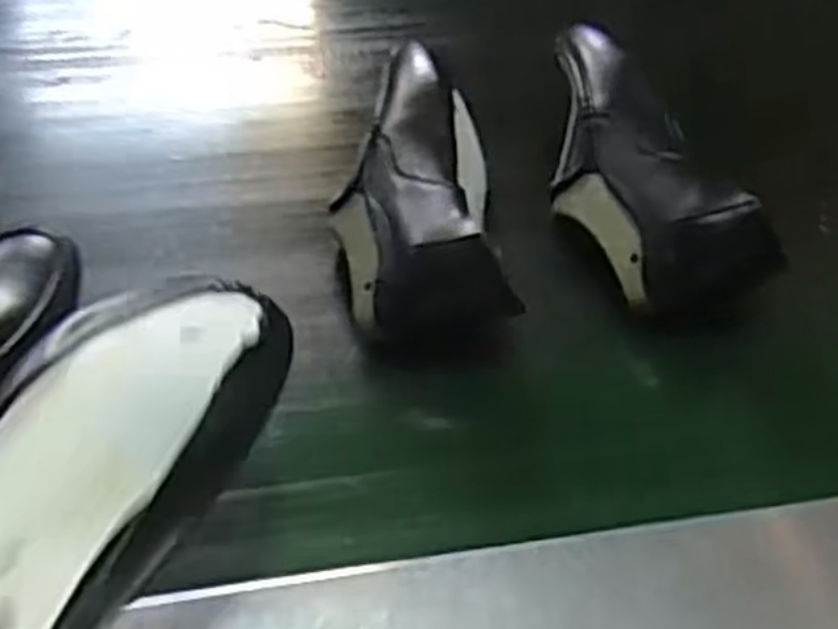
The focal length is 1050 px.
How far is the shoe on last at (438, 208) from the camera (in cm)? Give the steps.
Edge pixels: (406, 42), (481, 321)
Physical size ≈ 19.7 cm
Size in the image = √((481 - 406)² + (321 - 42)²) = 289 px
Distance = focal length × physical size / size in the image = 1050 × 19.7 / 289 = 71.6 cm
